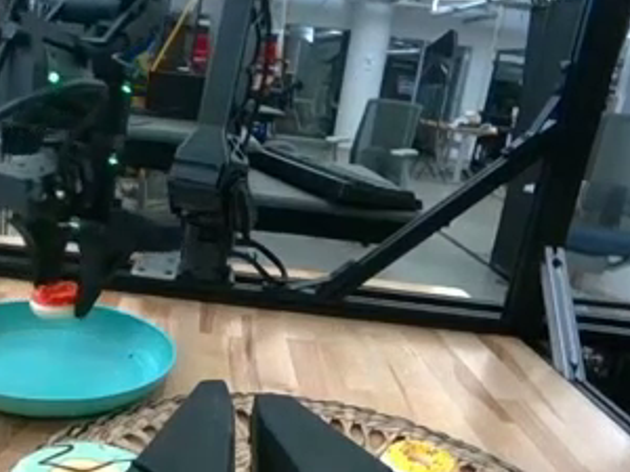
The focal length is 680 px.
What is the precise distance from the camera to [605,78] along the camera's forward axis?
26.69 inches

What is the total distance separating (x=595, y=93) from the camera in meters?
0.68

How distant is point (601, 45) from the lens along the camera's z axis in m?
0.67

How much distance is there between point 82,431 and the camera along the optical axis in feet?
1.16

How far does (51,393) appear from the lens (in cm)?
40.2

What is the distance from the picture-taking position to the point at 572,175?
69.6 centimetres

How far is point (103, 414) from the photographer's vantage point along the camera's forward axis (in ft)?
1.24

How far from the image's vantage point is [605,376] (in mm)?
778

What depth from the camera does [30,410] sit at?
0.34 m

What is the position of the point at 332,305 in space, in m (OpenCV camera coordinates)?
(0.014, 0.067, 0.660)
